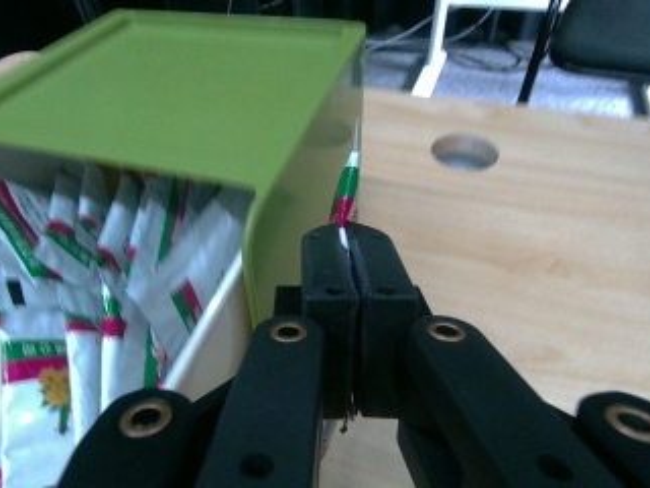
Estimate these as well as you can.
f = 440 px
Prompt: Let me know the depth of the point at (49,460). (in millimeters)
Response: 123 mm.

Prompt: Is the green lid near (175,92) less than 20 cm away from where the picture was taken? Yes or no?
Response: Yes.

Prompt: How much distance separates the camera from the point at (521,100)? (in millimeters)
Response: 1043 mm.

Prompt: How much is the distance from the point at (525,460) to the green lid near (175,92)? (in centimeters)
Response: 16.6 cm.

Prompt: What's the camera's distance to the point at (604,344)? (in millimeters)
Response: 229 mm.

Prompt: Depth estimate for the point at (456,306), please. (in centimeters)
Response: 24.7 cm.

